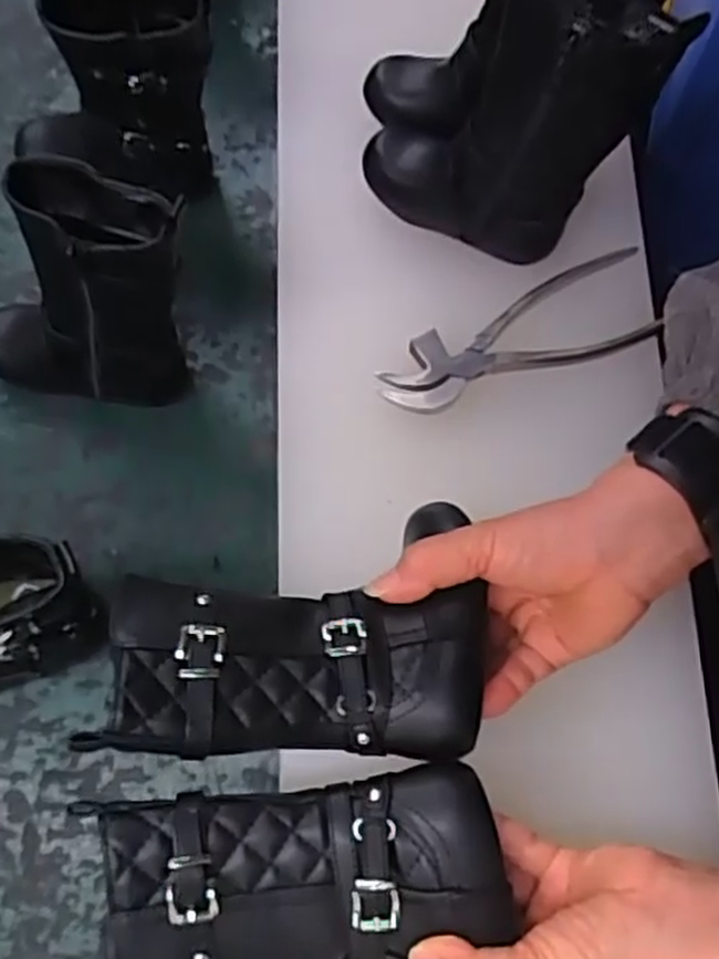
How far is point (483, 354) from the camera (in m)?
0.516
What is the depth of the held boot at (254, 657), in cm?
38.6
